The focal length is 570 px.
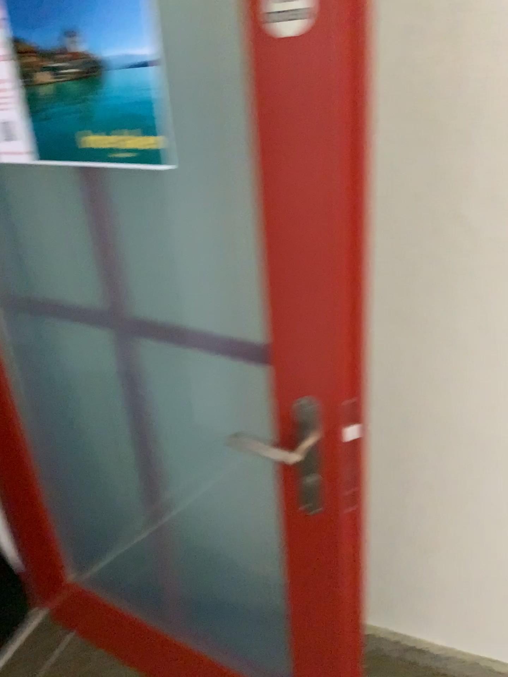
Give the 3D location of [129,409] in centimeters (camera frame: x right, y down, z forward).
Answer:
(-26, 17, 119)

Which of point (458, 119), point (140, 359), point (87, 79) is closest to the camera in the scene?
point (87, 79)

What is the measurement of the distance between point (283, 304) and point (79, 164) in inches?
17.4

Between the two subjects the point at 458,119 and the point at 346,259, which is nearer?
the point at 346,259

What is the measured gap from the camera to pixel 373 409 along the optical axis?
134 cm

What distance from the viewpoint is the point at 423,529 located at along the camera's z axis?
4.72ft

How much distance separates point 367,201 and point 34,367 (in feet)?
2.93

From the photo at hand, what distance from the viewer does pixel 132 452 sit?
1257 mm

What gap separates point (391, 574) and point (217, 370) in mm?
855

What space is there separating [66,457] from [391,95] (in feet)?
3.83

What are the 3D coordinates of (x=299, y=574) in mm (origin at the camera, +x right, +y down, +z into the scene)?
(85, 448, 1046)

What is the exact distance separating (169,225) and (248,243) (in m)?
0.26

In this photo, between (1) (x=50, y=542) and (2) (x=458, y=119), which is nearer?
(2) (x=458, y=119)

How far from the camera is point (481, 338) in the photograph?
1148 millimetres

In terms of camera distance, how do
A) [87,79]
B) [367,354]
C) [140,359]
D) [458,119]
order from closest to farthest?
[87,79] → [458,119] → [140,359] → [367,354]

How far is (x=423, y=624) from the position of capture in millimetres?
1577

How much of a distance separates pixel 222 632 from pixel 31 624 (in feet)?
2.42

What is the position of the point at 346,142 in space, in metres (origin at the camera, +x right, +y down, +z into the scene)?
(0.11, -0.23, 0.69)

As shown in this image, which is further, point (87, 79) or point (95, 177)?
point (95, 177)

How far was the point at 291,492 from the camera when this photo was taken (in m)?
0.98

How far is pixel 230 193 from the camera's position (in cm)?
123

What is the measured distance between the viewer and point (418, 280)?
116cm

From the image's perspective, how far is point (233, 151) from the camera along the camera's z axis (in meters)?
1.16
